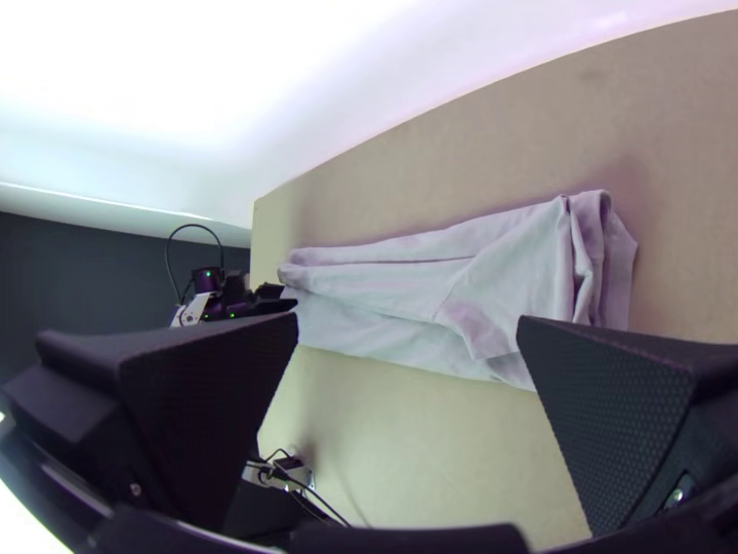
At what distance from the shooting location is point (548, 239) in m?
0.30

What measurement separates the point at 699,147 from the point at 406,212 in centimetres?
38.9

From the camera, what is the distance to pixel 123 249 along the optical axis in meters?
1.55

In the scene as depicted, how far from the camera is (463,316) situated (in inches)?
15.53

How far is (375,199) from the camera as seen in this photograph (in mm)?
548

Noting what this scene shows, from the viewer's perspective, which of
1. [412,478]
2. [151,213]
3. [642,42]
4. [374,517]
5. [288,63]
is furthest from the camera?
[151,213]

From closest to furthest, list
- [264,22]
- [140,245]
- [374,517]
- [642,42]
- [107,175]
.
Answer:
1. [642,42]
2. [264,22]
3. [374,517]
4. [107,175]
5. [140,245]

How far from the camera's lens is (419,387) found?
0.47 meters

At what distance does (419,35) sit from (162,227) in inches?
57.85

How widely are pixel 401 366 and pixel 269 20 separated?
0.48 meters

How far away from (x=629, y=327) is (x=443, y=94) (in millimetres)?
395

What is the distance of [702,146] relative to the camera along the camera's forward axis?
19.6 centimetres

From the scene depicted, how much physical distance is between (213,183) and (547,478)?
3.064 feet

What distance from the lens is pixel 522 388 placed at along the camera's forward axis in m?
0.35

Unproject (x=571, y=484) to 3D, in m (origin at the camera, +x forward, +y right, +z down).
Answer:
(0.291, 0.210, 0.239)

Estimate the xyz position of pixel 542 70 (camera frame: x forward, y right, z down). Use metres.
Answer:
(0.325, 0.202, -0.241)

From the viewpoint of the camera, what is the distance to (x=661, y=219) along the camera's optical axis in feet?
0.78

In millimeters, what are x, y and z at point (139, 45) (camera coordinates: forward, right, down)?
(315, -317, -285)

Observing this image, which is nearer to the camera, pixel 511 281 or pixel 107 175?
pixel 511 281

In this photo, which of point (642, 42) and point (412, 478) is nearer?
point (642, 42)

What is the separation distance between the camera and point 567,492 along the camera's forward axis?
0.960 feet

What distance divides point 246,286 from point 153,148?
366 mm
